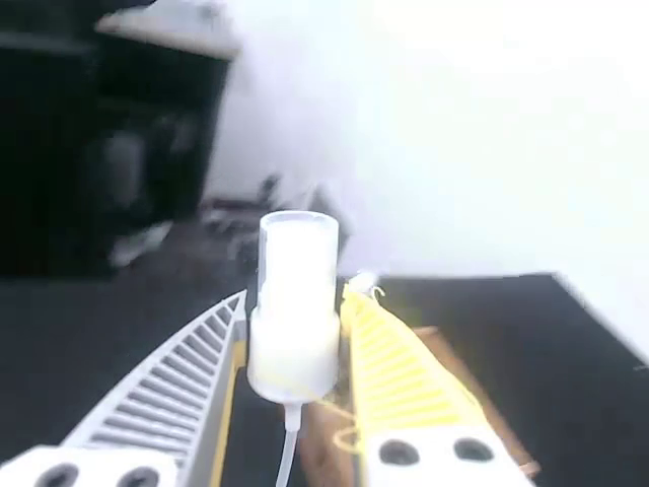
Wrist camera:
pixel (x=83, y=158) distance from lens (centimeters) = 77
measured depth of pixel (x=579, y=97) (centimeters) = 68
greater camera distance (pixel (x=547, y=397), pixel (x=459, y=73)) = pixel (x=459, y=73)
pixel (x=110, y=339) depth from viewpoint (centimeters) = 47
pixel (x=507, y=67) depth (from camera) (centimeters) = 78
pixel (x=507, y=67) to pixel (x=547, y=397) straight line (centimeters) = 53
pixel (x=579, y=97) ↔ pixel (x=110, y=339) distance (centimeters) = 70
